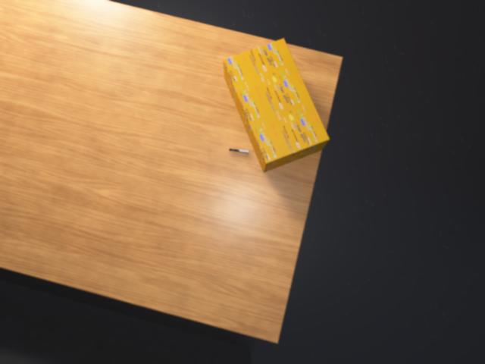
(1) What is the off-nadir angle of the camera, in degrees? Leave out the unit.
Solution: 11
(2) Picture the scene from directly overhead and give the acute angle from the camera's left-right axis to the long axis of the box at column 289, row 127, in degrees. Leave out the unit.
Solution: 69
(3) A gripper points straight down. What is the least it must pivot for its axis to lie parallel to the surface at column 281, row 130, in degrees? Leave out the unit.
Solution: 90
